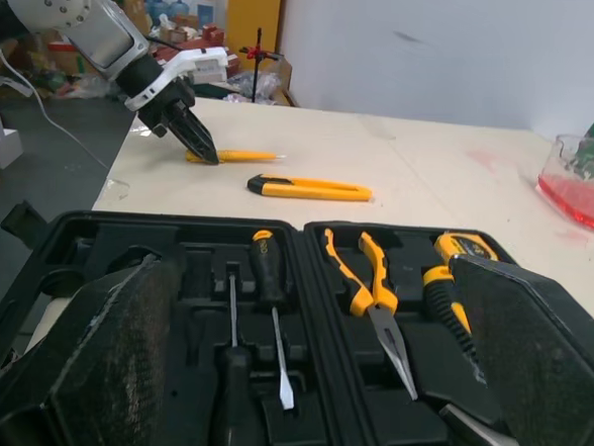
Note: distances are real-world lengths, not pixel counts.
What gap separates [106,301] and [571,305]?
7.9 centimetres

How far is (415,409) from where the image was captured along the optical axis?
21.5cm

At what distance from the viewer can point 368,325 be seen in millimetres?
264

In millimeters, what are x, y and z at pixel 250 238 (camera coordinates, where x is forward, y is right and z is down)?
(341, -41, 13)

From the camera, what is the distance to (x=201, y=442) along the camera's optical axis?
0.188 m

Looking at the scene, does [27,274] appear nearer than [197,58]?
Yes

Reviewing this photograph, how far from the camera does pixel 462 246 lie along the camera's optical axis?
0.357 meters

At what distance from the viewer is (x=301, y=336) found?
0.825 feet

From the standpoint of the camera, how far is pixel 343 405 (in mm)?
209

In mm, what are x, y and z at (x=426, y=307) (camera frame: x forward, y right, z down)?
(296, 96, 63)

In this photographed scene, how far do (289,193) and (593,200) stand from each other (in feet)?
1.361

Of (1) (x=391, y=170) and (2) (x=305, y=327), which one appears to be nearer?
(2) (x=305, y=327)

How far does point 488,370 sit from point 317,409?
147 mm

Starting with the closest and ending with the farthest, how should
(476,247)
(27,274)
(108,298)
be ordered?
(108,298) → (27,274) → (476,247)

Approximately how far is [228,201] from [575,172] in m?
0.499

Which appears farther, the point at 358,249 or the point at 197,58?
the point at 197,58

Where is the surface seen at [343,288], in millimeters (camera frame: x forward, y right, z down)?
(288, 34, 47)

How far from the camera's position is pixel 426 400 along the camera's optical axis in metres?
0.224

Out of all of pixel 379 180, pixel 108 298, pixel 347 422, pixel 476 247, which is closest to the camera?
pixel 108 298

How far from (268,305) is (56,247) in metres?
0.160

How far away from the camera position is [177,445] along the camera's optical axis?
185 mm

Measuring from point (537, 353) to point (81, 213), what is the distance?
12.84 inches

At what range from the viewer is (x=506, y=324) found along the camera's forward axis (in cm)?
7.7
